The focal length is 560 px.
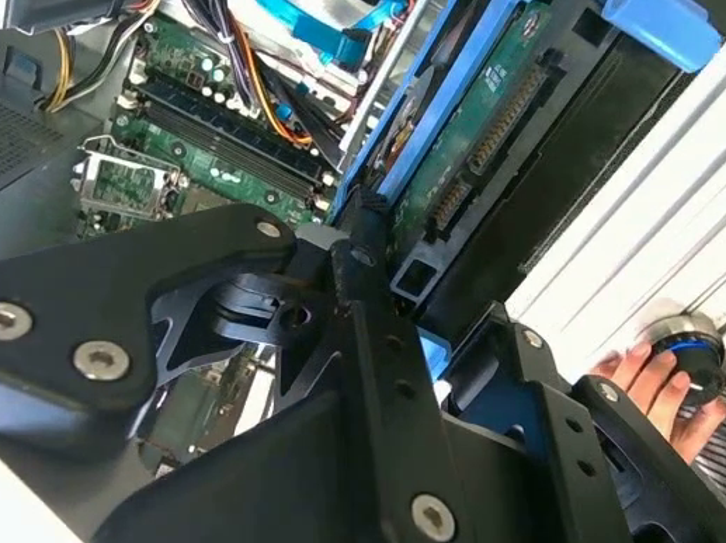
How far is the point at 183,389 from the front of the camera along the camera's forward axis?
0.457 meters

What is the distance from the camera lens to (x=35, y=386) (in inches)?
2.49

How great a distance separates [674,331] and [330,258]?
43.5 cm

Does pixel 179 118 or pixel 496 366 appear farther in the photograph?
pixel 179 118

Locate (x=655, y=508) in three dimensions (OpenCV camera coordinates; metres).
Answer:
(0.053, 0.043, 0.098)

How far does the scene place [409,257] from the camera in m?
0.131

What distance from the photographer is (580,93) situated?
10.9 cm

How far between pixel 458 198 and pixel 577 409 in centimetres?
5.1

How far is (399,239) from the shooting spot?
0.142 metres

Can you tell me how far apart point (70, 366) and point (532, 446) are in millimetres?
71

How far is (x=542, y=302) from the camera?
476 mm

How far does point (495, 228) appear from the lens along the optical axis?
125mm

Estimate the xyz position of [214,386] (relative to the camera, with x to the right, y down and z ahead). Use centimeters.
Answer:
(-12.7, 9.8, 47.8)

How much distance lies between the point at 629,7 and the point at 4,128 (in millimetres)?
384

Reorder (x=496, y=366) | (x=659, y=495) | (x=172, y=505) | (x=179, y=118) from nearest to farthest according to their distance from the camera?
(x=172, y=505) < (x=659, y=495) < (x=496, y=366) < (x=179, y=118)

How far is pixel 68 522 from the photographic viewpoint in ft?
0.201

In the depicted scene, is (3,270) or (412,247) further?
(412,247)

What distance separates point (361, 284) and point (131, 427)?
2.15 inches

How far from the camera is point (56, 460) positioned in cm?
6.6

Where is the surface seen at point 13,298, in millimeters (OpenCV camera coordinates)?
(-45, 3, 72)

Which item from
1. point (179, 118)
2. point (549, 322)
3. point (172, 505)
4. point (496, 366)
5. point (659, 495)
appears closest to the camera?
point (172, 505)

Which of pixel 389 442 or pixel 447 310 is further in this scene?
pixel 447 310

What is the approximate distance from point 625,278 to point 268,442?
0.445 meters
